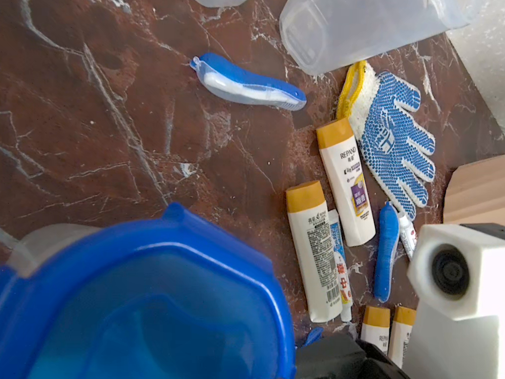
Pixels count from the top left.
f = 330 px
The span of the bottle at (308, 213) from edge to edge is 3 cm.
At full length, the bottle at (308, 213) measures close to 12 cm.
Going straight from the bottle at (308, 213) to the marble at (5, 105) covers 21 cm.
